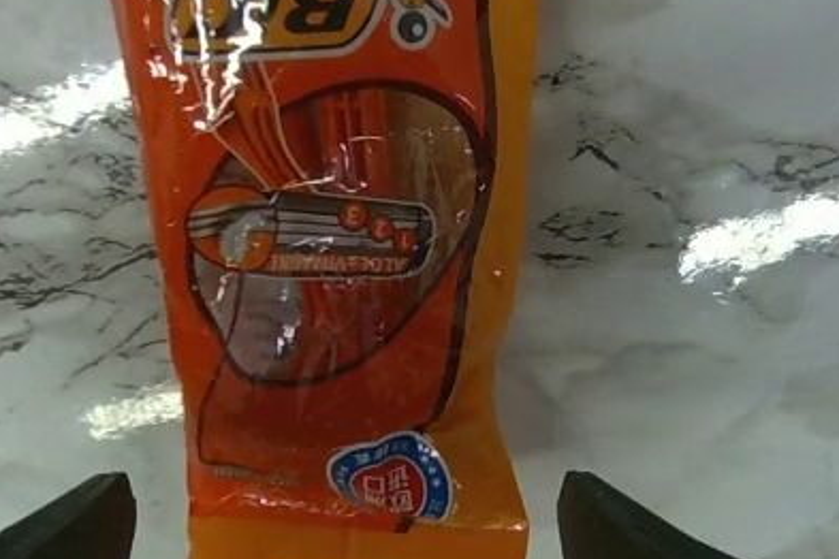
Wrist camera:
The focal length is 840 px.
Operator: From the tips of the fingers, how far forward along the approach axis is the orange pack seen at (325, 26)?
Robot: 1.5 in
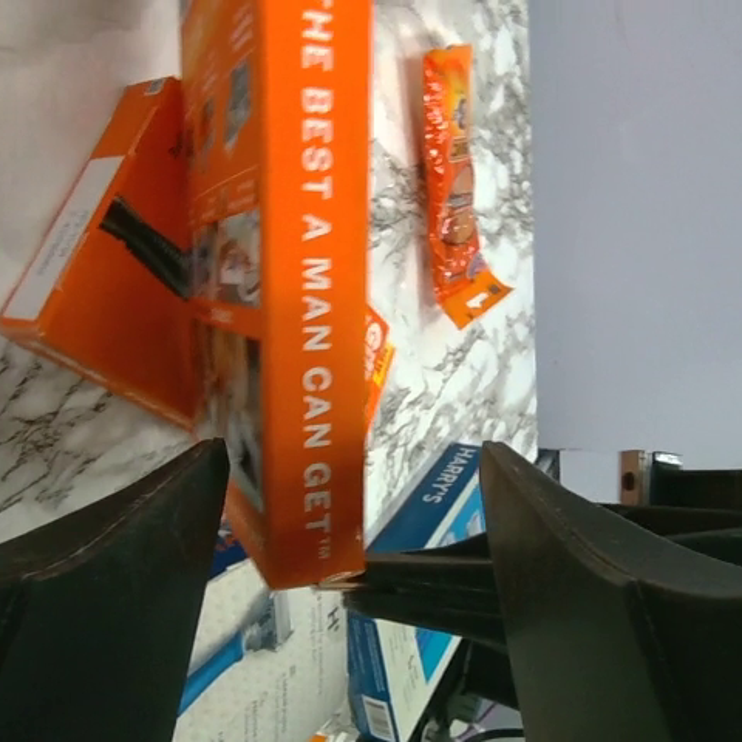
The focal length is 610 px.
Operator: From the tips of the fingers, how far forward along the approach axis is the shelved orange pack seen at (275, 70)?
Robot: 1.7 in
